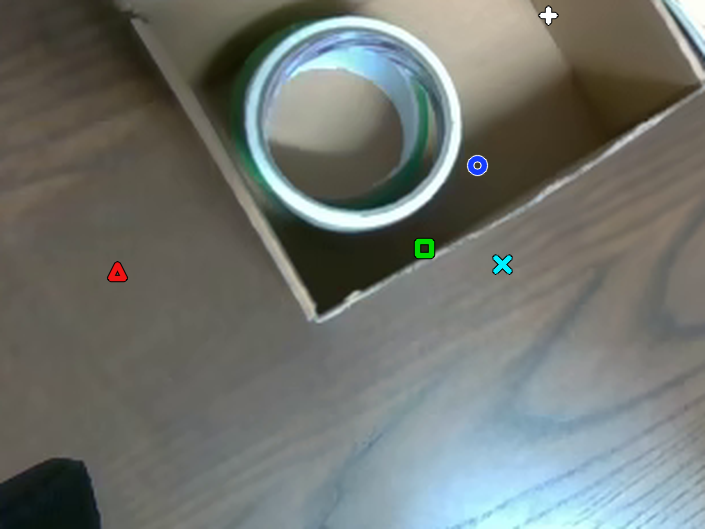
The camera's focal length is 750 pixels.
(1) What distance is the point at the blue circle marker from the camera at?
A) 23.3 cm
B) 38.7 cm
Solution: B
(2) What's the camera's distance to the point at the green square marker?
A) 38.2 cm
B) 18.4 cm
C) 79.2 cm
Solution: A
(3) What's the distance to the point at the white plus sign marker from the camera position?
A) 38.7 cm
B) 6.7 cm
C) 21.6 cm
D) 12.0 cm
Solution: A
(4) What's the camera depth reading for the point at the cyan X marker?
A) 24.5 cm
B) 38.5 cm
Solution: B
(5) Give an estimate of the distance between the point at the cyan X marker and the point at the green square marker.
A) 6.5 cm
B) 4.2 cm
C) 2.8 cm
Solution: B
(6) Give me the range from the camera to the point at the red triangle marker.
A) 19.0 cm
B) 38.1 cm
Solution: B
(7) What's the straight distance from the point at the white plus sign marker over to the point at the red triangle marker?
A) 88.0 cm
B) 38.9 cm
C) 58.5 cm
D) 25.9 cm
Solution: D
